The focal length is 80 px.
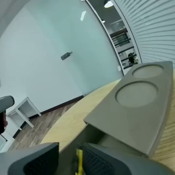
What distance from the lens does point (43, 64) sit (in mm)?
1627

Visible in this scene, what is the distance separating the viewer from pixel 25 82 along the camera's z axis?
5.933 feet

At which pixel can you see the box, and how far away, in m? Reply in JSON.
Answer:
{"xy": [137, 100], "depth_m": 0.134}

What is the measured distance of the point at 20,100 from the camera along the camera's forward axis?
6.639ft

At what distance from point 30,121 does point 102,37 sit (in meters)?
2.961

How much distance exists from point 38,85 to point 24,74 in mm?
442

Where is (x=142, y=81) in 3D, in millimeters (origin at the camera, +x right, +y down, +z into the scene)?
(119, -15, 173)

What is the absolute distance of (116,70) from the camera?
1638mm

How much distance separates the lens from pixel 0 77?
176.5 centimetres

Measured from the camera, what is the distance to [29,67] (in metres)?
1.656

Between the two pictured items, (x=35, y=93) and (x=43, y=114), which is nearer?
(x=35, y=93)

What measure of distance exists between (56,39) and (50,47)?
0.188 m

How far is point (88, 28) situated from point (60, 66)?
0.863 metres

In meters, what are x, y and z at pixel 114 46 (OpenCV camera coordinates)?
(0.494, -0.746, 1.495)

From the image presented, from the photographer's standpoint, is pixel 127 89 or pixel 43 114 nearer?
pixel 127 89

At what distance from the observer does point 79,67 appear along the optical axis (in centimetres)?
162.4

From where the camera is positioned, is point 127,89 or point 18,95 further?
point 18,95

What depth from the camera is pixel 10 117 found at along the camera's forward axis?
182.0 centimetres
